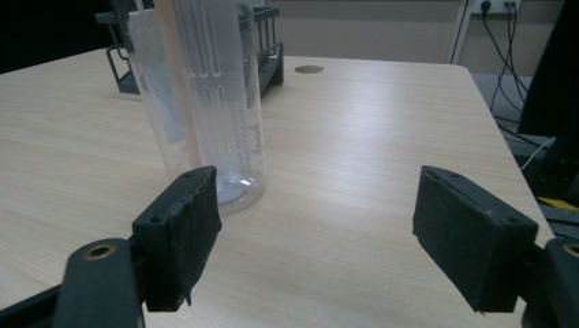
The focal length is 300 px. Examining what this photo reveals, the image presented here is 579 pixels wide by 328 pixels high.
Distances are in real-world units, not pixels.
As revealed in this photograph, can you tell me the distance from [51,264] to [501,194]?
1.012 feet

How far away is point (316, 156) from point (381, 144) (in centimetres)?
6.8

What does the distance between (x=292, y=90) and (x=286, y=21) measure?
73.03 inches

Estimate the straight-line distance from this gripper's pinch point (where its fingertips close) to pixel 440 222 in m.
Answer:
0.05

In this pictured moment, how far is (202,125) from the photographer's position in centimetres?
17.7

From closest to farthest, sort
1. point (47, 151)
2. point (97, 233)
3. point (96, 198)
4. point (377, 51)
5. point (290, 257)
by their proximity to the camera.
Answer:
1. point (290, 257)
2. point (97, 233)
3. point (96, 198)
4. point (47, 151)
5. point (377, 51)

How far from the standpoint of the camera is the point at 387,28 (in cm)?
175.7

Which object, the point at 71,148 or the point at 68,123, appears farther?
the point at 68,123

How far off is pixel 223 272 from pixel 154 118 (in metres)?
0.10

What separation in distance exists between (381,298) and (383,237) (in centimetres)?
4.4

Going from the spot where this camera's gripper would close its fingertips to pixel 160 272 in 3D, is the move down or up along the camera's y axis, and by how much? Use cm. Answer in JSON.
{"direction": "down", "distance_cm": 1.9}

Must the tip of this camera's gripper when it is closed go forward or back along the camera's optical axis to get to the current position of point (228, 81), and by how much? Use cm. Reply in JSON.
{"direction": "forward", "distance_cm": 5.6}

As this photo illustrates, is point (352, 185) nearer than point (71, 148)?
Yes

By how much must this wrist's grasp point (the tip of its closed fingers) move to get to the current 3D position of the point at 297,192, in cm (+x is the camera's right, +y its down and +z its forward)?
(-0.3, 1.5, 11.9)

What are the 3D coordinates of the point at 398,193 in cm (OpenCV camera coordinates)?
(8.3, 2.3, 22.6)

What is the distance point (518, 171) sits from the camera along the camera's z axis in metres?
0.24

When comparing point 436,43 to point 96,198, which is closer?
point 96,198

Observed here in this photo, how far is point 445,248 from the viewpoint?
82 millimetres

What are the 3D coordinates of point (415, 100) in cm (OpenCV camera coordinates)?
(16.2, -8.1, 37.9)

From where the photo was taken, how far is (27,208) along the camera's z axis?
0.23 meters

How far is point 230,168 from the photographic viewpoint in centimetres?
19.7

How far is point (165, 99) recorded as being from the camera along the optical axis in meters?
0.17

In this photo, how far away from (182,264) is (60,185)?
24.6 cm

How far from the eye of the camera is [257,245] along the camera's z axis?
7.40 inches

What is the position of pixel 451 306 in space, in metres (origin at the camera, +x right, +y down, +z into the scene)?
(0.082, 0.073, 0.150)

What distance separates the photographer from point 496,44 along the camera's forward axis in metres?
1.46

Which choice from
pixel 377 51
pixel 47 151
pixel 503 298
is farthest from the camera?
pixel 377 51
